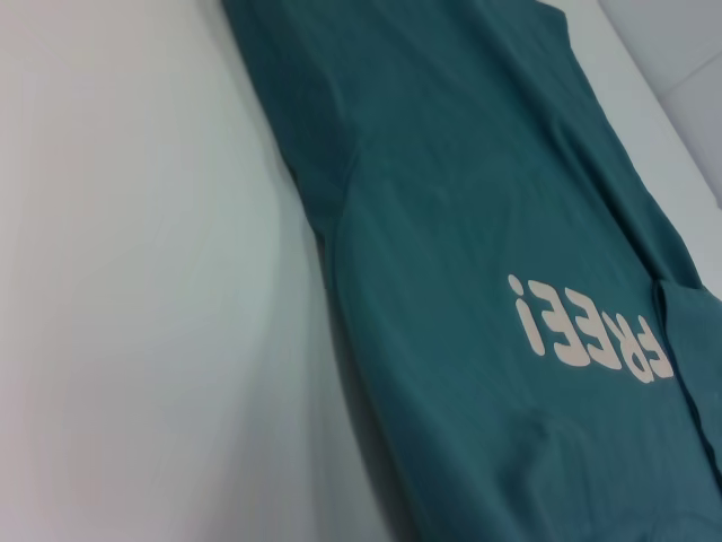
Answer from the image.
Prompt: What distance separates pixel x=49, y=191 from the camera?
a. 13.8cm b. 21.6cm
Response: b.

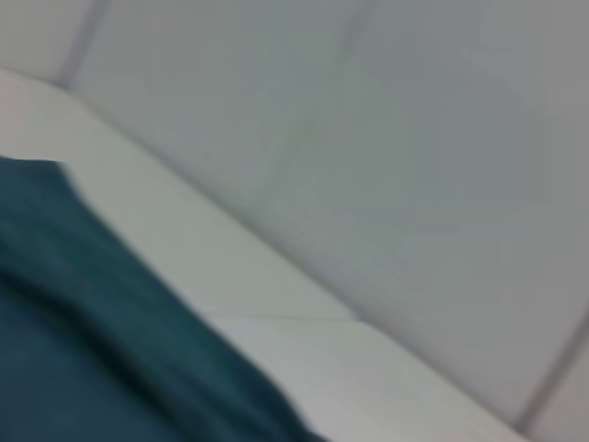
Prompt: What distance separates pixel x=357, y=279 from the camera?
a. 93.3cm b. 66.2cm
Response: a.

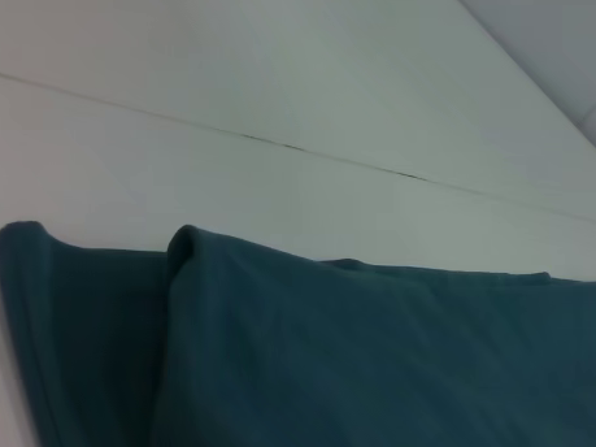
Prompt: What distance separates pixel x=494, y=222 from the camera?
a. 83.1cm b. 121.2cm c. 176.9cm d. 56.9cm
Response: d.

